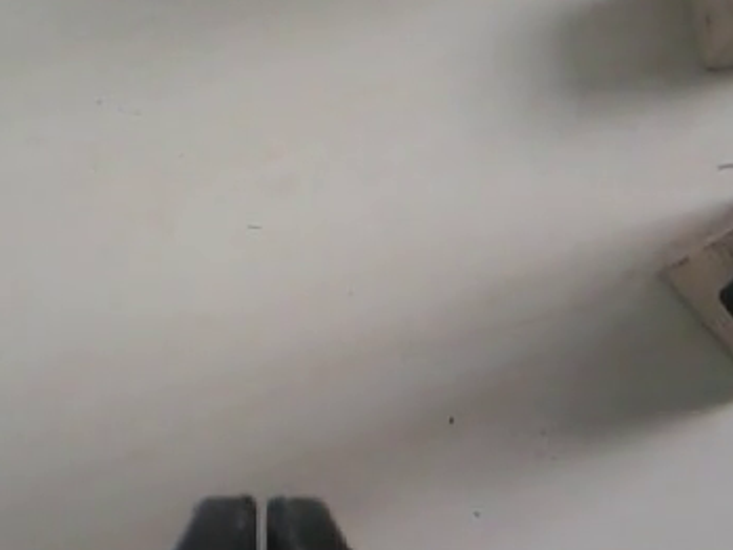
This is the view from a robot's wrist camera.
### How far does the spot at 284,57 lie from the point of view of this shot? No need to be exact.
About 36 cm

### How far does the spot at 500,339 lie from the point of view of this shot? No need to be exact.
About 35 cm

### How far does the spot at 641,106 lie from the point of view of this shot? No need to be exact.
About 37 cm

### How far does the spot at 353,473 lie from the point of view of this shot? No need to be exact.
About 34 cm

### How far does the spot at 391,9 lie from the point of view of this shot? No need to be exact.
About 37 cm

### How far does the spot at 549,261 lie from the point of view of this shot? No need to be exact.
About 35 cm

